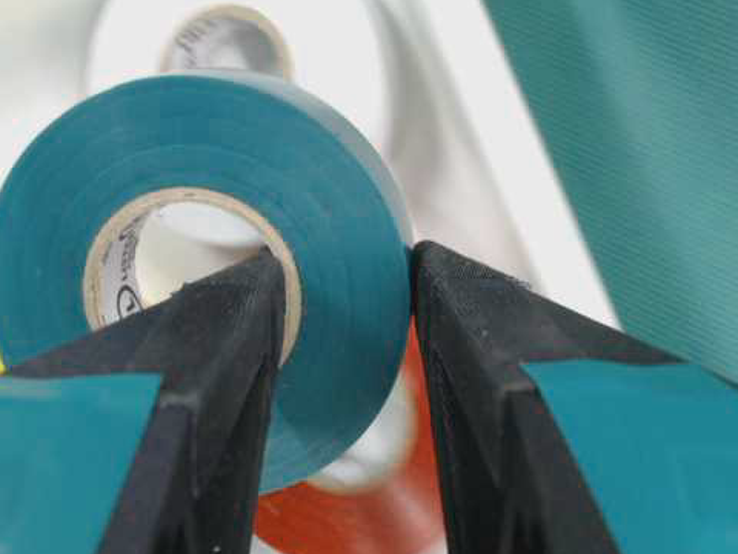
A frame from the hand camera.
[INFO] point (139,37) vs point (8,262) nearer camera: point (8,262)
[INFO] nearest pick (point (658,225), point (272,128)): point (272,128)
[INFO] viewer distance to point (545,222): 18.6 centimetres
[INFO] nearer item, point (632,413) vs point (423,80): point (632,413)
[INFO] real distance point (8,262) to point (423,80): 11.2 centimetres
